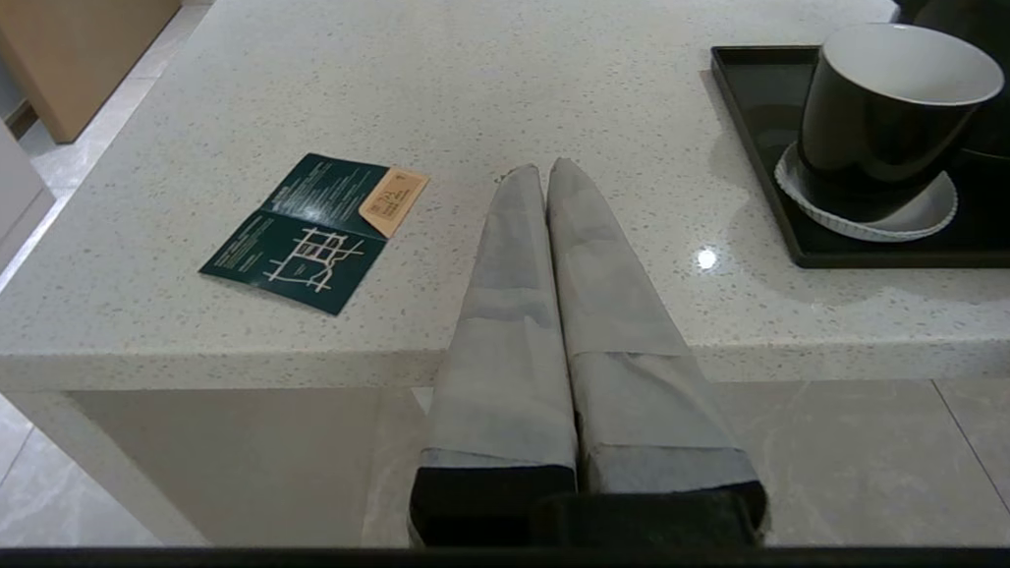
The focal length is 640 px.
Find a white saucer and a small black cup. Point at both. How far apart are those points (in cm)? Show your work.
White saucer: at (919, 220), depth: about 38.6 cm
Small black cup: at (905, 80), depth: about 36.2 cm
Offset in the image plane: about 8.4 cm
Depth offset = 38.6 - 36.2 = 2.4 cm
Total distance = sqrt(offset in the image plane^2 + depth offset^2) = sqrt(8.4^2 + 2.4^2) = 8.7 cm
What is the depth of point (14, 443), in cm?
123.6
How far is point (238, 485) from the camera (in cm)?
56.9
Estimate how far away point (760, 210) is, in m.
0.416
